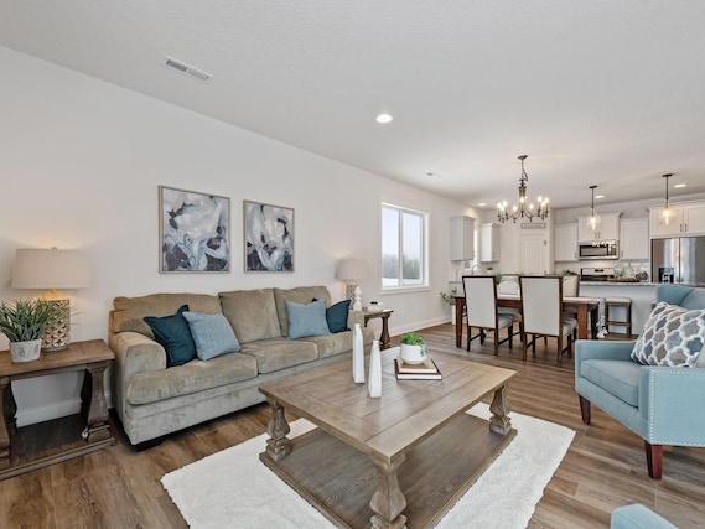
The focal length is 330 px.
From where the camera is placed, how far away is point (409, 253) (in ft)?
20.3

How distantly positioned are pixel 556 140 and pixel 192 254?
416cm

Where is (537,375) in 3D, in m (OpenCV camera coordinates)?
(1.99, 1.20, 3.59)

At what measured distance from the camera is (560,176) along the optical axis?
17.0ft

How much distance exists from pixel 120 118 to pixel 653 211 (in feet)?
28.3

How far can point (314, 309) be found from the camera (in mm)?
3575

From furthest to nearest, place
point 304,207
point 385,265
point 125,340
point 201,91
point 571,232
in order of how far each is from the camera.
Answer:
point 571,232, point 385,265, point 304,207, point 201,91, point 125,340

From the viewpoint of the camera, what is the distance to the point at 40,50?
238 centimetres

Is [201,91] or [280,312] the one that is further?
[280,312]

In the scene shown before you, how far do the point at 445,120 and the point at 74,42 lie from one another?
9.96 feet

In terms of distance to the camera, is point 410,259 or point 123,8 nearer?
point 123,8

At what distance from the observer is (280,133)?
12.2 feet

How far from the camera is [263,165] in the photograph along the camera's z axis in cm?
384

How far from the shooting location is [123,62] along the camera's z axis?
2489 millimetres

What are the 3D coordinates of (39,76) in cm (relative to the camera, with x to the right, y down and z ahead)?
(-235, -141, 250)

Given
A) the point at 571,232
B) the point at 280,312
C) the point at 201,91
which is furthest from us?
the point at 571,232

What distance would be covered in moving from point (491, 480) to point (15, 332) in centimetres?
298

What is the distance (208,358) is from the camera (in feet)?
8.47

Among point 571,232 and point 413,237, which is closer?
point 413,237

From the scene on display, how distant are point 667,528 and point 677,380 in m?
1.55

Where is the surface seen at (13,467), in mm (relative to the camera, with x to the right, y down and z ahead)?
(-1950, 1166, 1913)

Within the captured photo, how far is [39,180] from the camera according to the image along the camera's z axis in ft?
8.20

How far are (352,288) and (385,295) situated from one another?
1.12 metres
